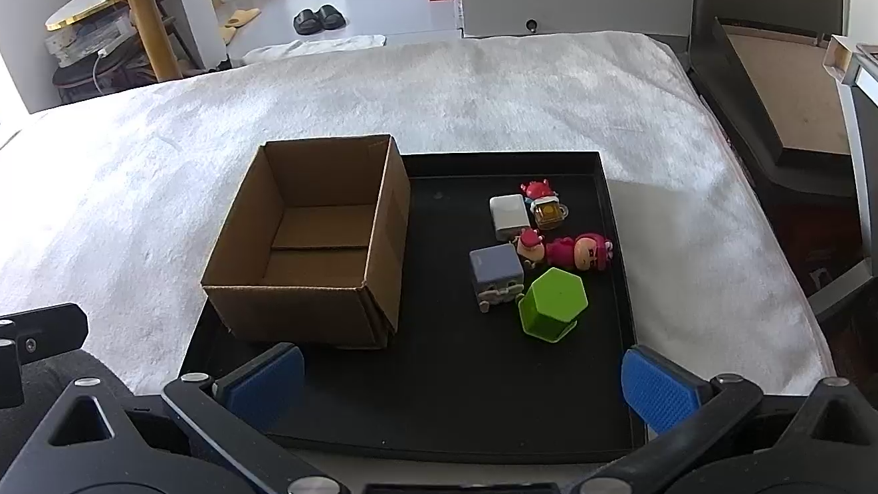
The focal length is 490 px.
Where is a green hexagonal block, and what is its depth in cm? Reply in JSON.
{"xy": [549, 310], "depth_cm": 39.7}
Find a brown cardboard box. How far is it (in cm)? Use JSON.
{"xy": [306, 262], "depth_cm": 50.5}
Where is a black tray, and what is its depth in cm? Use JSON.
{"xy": [460, 385], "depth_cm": 40.4}
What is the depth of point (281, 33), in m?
2.225
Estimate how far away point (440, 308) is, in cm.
46.1
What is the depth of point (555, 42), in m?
0.836
